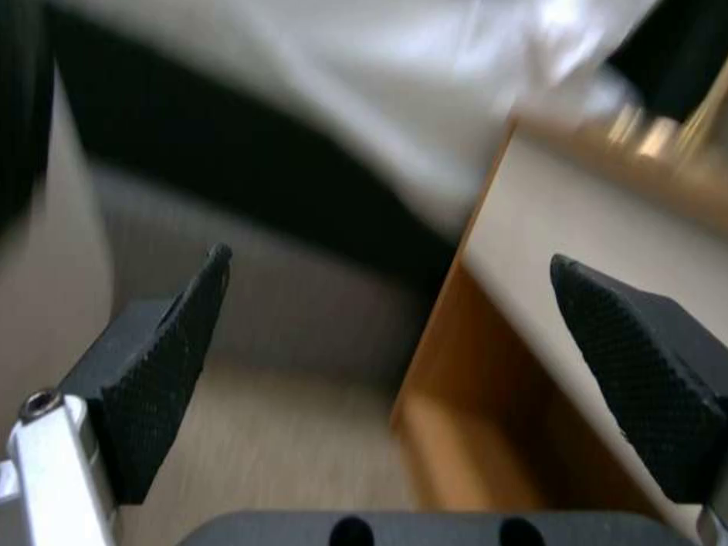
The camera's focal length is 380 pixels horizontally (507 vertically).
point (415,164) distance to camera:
0.508 m
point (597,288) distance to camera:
0.099 m
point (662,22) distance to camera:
0.583 m
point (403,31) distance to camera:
0.456 m
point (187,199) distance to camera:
0.513 m
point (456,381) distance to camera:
0.646 m
